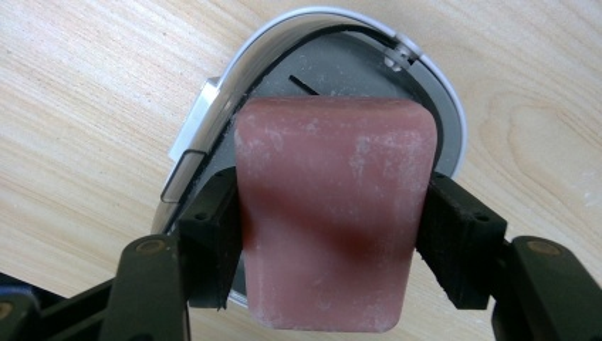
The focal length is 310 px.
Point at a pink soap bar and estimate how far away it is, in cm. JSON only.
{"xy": [335, 152], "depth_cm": 7.6}
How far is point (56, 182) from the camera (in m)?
0.171
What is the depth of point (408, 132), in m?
0.074
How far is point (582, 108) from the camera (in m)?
0.145
